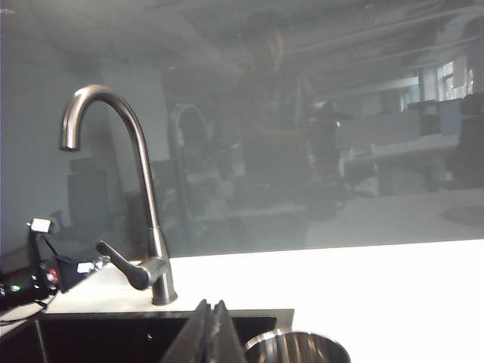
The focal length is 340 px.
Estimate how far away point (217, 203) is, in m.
0.682
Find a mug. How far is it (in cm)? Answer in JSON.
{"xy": [296, 349], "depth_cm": 28.7}
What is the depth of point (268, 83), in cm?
62.5
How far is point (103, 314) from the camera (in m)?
0.609
